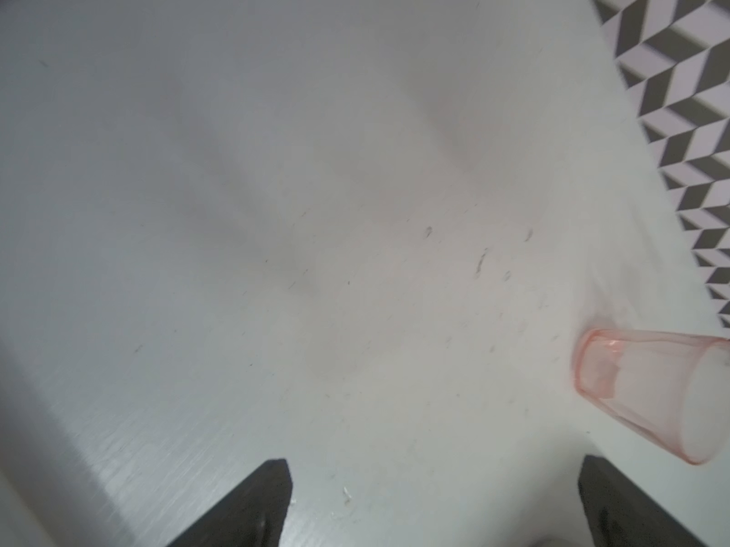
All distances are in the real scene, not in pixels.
Prompt: Estimate the distance that separates the point at 343,476 and the point at 247,188.
Response: approximately 0.159 m

Prompt: The point at 542,315 to the point at 574,306, how far?
Response: approximately 0.041 m

Prompt: Guess how far the point at 343,476 is from the lens.
Response: approximately 0.182 m

Prompt: Estimate the distance that separates the point at 258,192 and the point at 123,460.
Response: approximately 0.127 m

Prompt: From the viewpoint of this shot, is the point at 597,376 under 0.53 m away? Answer yes or no.
Response: yes

Prompt: Please tell me the depth of the point at 247,188 as seen from the camera.
Response: approximately 0.155 m

Prompt: The point at 123,460: less than 0.06 m from camera? Answer yes or no.
Response: no

